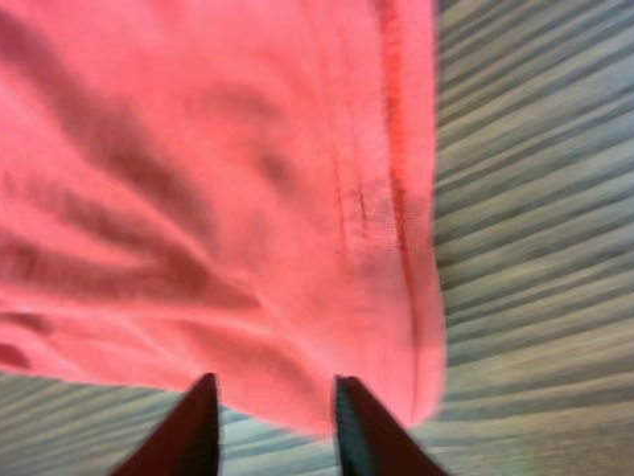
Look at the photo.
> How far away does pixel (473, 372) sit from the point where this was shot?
158 mm
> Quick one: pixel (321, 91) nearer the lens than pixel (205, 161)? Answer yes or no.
yes
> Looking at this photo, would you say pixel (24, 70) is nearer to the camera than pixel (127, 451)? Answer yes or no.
yes
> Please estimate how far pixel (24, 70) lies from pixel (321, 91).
100 mm
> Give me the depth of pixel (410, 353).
155 mm
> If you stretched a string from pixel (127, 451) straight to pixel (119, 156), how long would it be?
177 mm
